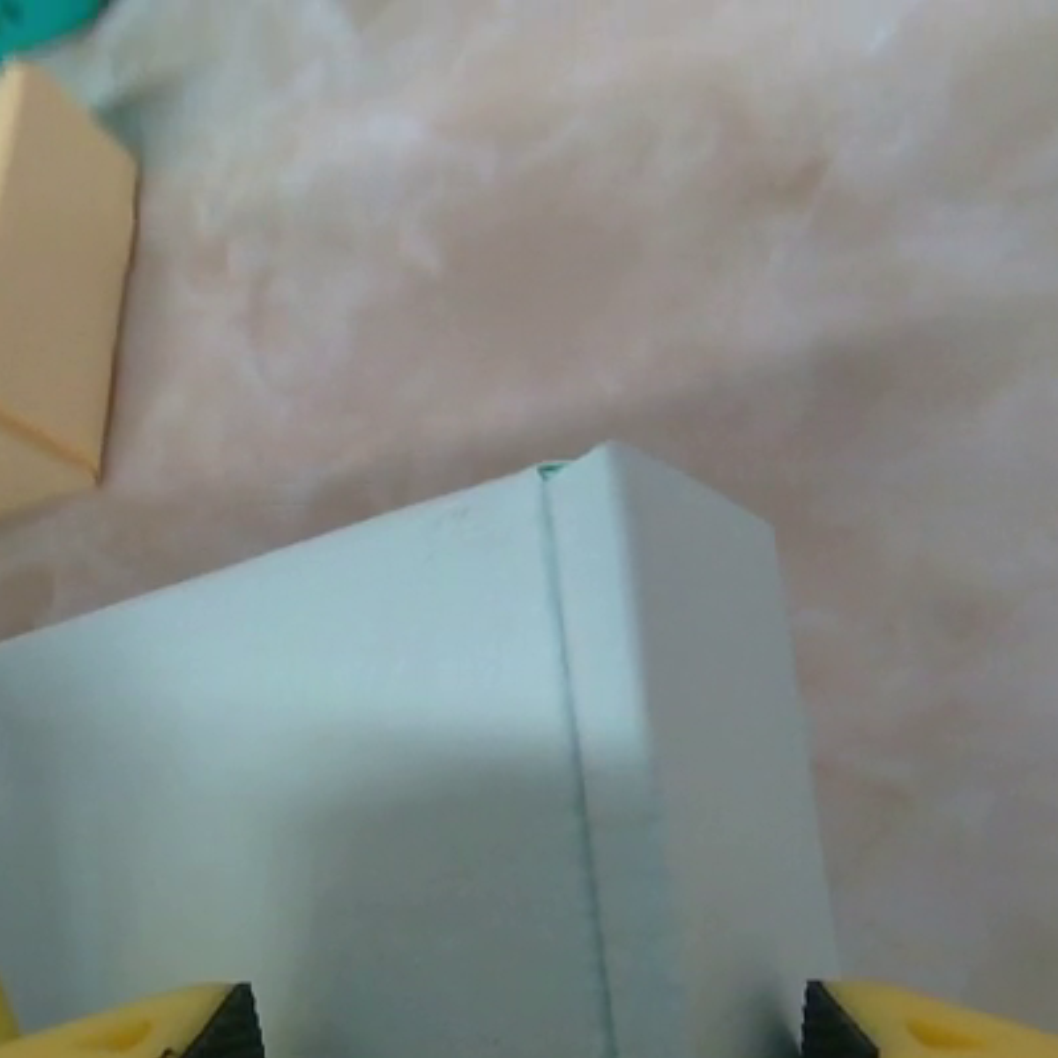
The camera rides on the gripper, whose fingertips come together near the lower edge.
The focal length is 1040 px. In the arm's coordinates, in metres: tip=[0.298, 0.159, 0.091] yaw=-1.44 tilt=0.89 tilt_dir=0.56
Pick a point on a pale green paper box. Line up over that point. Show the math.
Pale green paper box: pixel (337, 763)
Spot straight below the gripper: (528, 1036)
Gap right in the image: about -0.013 m
Gap up in the image: about 0.024 m
Image right, in the arm's axes = (cos(yaw), sin(yaw)) = (cos(-1.44), sin(-1.44)) = (0.130, -0.991)
Image up, in the arm's axes = (-sin(yaw), cos(yaw)) = (0.991, 0.130)
Move = gap right * image right + gap up * image up = -0.013 * (0.130, -0.991) + 0.024 * (0.991, 0.130) = (0.022, 0.016) m
New position = tip + move = (0.298, 0.159) + (0.022, 0.016) = (0.320, 0.175) m
Length of the move = sqrt(0.022^2 + 0.016^2) = 0.027 m
Lined up already (within 0.02 m)? 0.027 >= 0.02, so no
